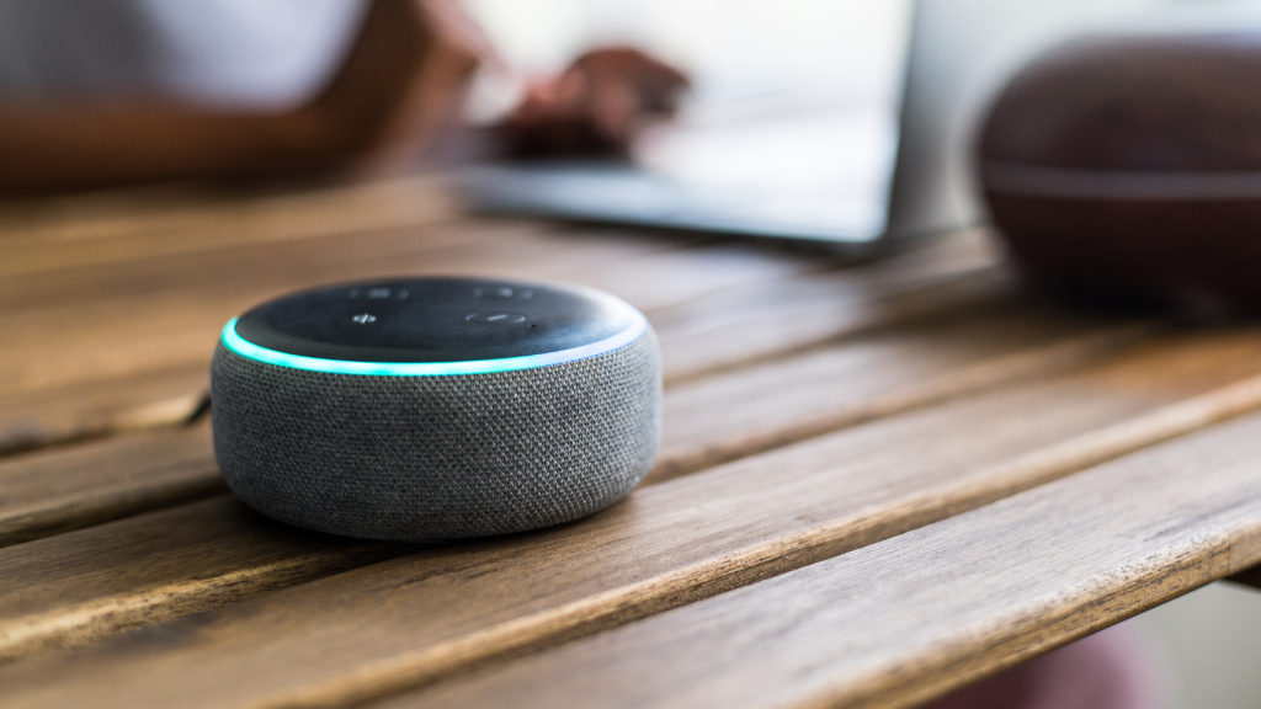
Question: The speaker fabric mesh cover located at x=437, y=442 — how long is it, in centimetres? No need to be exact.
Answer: 10

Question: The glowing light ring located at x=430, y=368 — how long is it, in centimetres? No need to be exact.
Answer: 9

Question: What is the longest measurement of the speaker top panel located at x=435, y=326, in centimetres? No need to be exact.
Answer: 10

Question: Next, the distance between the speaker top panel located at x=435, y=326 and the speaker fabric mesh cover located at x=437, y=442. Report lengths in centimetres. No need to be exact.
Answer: 3

